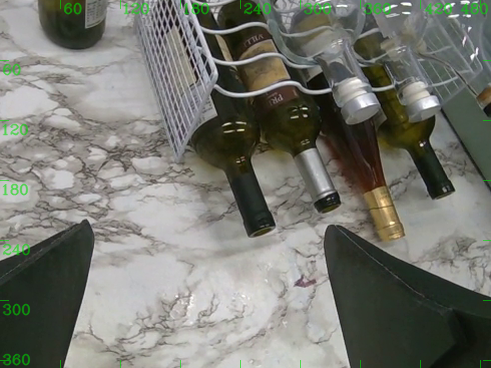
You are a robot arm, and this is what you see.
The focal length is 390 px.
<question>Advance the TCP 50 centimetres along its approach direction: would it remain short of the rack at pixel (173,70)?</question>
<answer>No.</answer>
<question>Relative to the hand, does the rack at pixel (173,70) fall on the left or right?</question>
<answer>Left.</answer>
